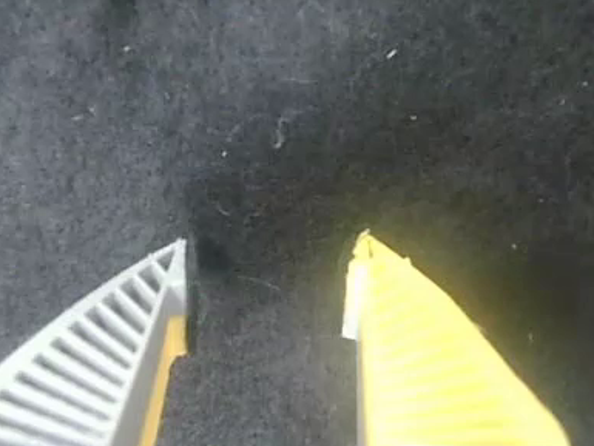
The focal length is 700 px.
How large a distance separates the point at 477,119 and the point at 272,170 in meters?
0.035

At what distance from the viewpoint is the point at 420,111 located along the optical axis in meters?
0.116

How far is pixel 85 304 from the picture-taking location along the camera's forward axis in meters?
0.106

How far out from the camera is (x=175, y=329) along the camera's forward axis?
0.111m

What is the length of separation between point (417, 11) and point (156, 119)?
0.046 meters

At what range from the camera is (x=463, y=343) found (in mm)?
96

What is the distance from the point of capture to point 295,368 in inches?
5.36

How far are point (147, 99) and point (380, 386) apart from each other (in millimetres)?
59

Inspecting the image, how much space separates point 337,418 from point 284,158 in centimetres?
5.4

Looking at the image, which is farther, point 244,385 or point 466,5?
point 244,385

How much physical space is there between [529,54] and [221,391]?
0.083 meters

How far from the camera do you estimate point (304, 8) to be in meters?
0.109

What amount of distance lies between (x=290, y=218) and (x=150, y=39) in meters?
0.039

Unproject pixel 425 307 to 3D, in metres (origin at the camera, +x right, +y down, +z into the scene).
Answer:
(0.018, 0.012, 0.103)

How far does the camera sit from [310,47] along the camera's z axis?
111 mm

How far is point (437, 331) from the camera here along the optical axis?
9.9cm

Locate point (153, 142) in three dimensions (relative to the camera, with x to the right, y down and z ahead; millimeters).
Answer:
(-24, -14, 117)

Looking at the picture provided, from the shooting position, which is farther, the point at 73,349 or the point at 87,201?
the point at 87,201

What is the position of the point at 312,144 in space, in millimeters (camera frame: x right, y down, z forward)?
(3, -13, 118)

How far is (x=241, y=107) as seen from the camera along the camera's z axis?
115mm
